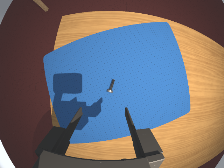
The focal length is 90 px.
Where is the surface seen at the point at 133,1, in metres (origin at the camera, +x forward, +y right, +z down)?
(0.962, 0.314, -1.187)

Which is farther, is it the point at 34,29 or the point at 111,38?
the point at 34,29

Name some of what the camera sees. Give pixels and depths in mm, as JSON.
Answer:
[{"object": "bolt", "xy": [111, 87], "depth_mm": 311}]

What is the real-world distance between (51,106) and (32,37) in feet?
5.146

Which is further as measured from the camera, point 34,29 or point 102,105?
point 34,29

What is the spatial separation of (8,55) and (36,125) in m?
1.668

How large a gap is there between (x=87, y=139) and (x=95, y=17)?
0.510 m

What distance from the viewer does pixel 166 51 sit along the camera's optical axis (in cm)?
31.0

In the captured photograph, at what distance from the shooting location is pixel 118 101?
0.326 metres

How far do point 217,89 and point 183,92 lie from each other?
30.9cm

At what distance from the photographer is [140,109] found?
32.3 centimetres

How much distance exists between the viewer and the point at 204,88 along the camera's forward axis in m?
0.304

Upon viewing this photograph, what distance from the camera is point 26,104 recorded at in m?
1.101

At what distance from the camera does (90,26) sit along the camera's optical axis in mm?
322

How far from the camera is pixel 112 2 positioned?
3.207 feet

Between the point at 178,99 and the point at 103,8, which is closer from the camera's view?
the point at 178,99

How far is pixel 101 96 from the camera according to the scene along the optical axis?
32.8cm

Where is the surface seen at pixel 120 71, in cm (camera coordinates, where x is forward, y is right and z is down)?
(32.2, 2.9, -4.5)
